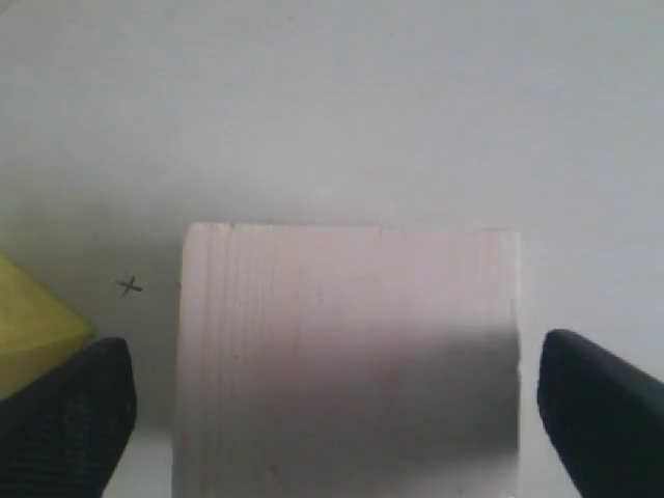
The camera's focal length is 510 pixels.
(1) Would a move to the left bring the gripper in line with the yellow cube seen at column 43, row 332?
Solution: Yes
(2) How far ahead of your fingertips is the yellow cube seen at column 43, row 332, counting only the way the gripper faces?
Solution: 51 millimetres
